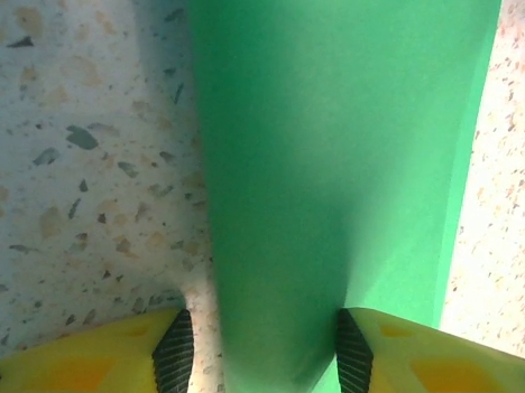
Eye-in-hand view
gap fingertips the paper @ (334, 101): 0.050 m
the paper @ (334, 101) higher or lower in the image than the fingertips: higher
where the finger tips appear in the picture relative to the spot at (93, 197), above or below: below
